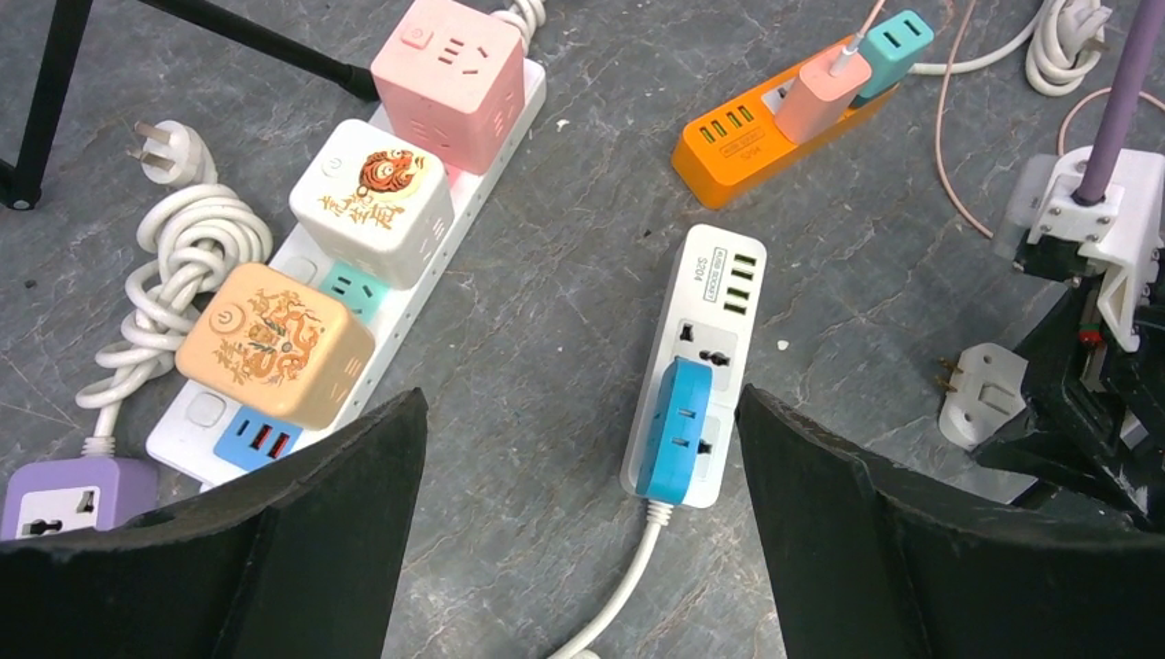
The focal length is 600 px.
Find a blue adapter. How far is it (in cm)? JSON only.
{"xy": [677, 430], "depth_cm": 25.4}
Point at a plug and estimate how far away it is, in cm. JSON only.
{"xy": [982, 394], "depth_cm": 35.4}
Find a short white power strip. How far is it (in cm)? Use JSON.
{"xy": [705, 324], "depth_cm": 33.3}
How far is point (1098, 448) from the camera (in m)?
0.25
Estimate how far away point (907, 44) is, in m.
0.34
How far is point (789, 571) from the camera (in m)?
0.11
